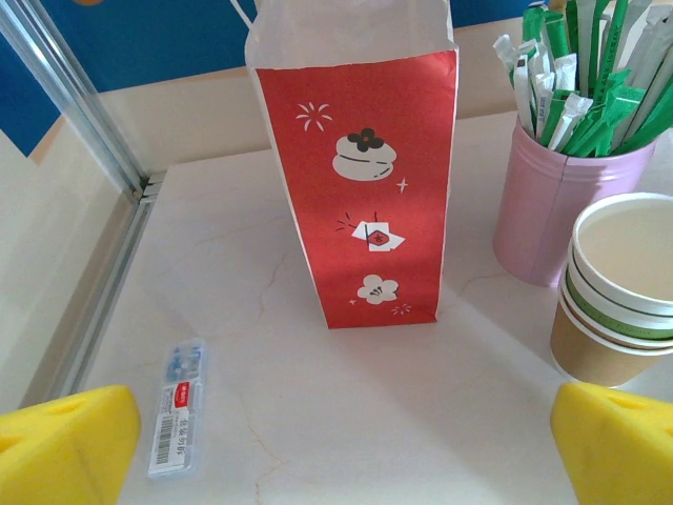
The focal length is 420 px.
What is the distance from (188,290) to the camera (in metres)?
0.48

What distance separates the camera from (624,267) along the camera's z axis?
0.828ft

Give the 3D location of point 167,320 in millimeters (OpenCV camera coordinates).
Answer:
(-188, 76, 456)

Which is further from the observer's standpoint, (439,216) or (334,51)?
(334,51)

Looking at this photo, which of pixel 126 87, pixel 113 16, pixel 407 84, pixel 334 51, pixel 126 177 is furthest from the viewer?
pixel 126 177

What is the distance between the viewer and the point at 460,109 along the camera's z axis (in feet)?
2.02

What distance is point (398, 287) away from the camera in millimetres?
361

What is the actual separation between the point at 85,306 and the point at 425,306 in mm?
421

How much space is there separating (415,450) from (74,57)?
0.61 m

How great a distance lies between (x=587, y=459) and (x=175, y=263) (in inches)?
19.65

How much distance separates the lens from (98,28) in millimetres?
512

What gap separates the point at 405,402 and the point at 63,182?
0.51m

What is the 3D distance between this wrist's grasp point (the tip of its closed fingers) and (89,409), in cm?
5.2

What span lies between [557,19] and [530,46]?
42 mm

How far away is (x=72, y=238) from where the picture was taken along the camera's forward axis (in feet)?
1.77

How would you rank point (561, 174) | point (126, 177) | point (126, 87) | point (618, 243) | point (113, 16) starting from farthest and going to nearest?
point (126, 177) → point (126, 87) → point (113, 16) → point (561, 174) → point (618, 243)

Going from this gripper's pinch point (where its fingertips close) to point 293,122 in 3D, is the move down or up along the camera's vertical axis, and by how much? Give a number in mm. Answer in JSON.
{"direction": "up", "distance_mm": 111}

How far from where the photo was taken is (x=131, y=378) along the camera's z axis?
0.42 meters

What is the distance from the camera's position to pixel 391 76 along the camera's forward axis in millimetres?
216

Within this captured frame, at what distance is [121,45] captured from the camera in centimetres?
52.8

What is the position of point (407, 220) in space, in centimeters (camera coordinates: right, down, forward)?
(5.1, -2.3, 30.1)

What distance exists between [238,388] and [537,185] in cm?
32.0

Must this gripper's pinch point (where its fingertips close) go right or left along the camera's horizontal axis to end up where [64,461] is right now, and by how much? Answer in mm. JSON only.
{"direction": "left", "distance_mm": 49}

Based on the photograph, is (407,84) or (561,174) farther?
(561,174)

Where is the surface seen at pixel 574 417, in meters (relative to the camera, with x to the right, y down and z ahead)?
(0.050, 0.035, 0.086)

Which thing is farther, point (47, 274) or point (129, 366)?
point (47, 274)

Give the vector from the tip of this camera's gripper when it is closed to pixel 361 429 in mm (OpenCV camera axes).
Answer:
(19, 115, 255)
